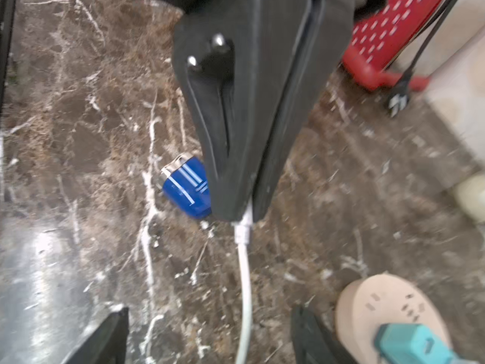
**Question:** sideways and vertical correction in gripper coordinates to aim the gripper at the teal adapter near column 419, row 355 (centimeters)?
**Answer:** 16.0 cm to the right, 11.2 cm down

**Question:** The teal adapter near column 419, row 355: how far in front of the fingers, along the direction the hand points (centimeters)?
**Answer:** around 5.6 cm

